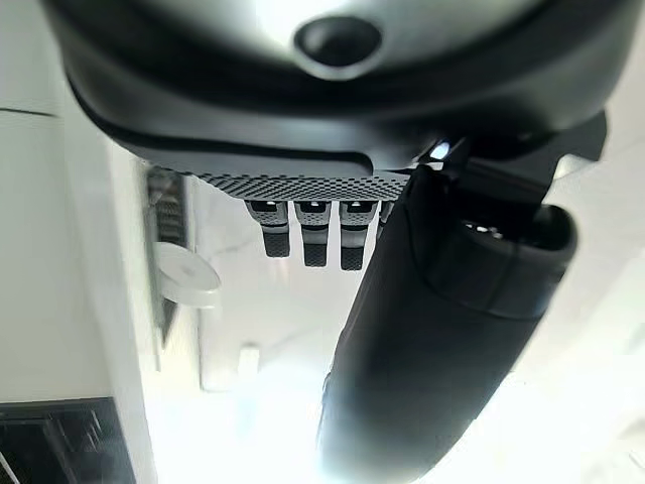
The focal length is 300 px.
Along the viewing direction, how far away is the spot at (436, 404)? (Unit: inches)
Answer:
roughly 3.1 in
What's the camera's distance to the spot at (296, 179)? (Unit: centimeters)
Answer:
roughly 8.6 cm
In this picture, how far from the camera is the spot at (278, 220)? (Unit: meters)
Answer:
roughly 0.153 m
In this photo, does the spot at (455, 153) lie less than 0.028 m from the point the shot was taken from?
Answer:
no
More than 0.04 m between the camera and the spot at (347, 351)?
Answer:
yes
